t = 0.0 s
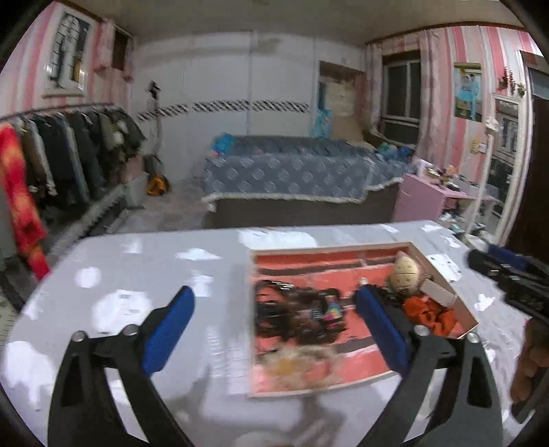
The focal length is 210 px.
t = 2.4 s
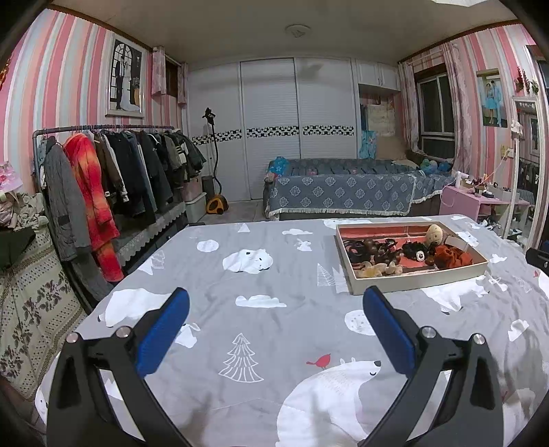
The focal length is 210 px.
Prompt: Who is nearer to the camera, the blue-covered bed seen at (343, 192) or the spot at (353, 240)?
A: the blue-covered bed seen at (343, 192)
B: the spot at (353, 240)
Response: B

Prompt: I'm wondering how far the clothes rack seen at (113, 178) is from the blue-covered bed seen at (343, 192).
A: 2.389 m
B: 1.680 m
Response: B

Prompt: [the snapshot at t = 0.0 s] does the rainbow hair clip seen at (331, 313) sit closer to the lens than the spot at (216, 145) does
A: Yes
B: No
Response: A

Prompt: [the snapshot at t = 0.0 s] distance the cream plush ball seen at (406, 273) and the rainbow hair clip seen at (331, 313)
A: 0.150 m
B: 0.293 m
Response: A

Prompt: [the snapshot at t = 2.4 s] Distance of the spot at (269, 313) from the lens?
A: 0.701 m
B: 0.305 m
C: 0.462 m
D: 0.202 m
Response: B

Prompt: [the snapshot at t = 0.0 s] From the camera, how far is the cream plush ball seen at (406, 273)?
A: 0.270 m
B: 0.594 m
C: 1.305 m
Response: A

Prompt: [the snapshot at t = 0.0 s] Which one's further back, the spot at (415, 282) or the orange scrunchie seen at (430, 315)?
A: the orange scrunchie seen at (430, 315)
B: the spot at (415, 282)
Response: B

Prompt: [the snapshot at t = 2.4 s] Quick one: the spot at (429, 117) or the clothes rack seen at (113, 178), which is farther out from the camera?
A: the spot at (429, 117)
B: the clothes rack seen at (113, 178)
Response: A

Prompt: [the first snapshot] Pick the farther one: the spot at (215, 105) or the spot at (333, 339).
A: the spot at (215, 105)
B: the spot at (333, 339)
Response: A

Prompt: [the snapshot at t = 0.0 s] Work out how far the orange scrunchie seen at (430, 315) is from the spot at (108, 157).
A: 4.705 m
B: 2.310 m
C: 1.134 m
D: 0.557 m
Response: B

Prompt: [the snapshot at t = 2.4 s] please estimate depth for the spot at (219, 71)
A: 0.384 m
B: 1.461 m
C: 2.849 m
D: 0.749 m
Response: C

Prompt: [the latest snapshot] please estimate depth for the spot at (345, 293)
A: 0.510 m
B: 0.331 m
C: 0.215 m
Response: B

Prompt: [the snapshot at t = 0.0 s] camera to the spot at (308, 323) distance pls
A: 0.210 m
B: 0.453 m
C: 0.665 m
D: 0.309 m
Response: A

